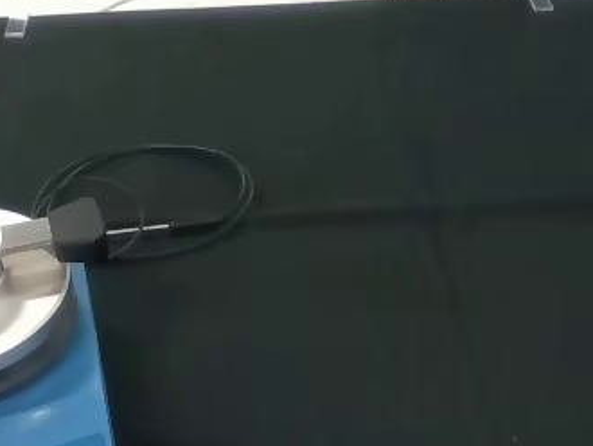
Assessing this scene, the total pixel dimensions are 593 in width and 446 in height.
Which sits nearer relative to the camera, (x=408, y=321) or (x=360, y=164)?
(x=408, y=321)

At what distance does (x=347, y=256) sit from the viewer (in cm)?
76.7

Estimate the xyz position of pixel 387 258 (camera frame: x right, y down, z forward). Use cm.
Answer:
(6.3, 2.5, 76.5)

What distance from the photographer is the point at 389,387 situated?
66.9 centimetres

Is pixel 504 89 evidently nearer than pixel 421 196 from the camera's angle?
No

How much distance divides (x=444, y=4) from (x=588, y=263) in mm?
383

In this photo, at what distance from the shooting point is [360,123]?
2.950 ft

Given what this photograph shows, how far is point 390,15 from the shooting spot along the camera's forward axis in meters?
1.04

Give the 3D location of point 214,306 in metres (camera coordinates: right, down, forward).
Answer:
(-0.054, 0.056, 0.725)

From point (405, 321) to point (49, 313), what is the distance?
0.24 metres

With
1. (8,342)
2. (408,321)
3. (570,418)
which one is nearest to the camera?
(8,342)

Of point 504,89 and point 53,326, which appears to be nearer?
point 53,326

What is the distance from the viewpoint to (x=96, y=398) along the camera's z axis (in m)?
0.58

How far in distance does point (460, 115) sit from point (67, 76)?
33.9cm

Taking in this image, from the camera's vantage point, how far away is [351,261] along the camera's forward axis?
76.2 cm

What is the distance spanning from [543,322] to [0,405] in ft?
1.14

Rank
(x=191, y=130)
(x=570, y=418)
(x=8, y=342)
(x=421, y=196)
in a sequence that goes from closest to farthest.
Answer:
(x=8, y=342) → (x=570, y=418) → (x=421, y=196) → (x=191, y=130)

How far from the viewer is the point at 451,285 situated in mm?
742

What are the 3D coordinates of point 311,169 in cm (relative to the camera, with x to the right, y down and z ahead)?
(1.2, -4.1, 84.7)

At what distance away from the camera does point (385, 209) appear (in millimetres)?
807

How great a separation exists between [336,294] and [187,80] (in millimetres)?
302

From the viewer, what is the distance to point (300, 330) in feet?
2.32

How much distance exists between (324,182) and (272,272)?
11.1 centimetres
